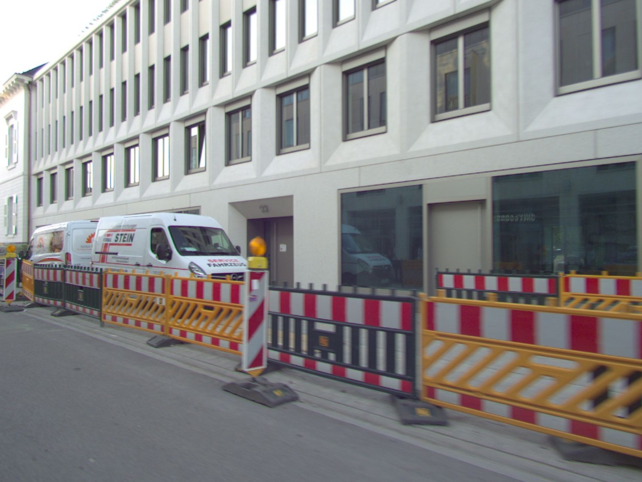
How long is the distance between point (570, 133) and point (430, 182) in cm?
280

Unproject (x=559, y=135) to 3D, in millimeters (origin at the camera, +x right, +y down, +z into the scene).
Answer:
(4511, -1959, 8564)

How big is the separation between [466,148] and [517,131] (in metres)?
1.01

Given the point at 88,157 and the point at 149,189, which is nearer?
the point at 149,189

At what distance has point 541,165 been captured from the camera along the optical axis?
8692 mm

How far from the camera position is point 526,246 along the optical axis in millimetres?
8369

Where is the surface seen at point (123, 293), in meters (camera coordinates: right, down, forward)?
(-3.56, 0.92, 7.48)

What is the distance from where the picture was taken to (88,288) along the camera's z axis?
27.5ft

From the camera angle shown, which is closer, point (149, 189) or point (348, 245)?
point (348, 245)

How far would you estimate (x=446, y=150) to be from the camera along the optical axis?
9.89 m

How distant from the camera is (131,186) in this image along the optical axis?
19862 millimetres

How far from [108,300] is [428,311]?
6913mm

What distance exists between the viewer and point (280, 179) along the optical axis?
1315 centimetres

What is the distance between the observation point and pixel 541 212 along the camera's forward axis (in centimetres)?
868

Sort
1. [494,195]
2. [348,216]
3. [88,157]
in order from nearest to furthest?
[494,195] < [348,216] < [88,157]

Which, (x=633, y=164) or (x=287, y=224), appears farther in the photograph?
(x=287, y=224)

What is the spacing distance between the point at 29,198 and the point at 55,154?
4984 millimetres

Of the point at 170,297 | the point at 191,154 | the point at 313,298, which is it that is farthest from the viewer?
the point at 191,154

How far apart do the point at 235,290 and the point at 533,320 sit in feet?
17.8

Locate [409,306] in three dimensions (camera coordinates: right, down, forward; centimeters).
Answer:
(207, 151, 1042)

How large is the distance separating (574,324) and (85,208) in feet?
75.0

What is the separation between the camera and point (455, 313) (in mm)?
8584

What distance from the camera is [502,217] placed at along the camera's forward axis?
8.90 metres
